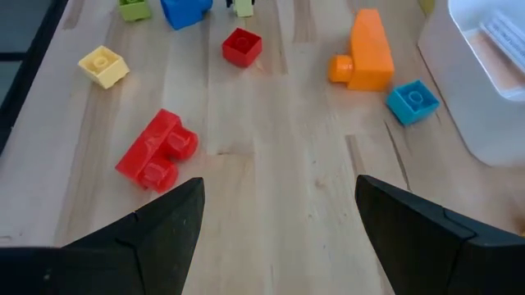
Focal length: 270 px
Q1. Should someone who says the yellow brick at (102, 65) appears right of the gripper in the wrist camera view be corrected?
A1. yes

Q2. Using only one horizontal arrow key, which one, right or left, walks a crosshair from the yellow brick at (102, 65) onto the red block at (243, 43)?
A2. right

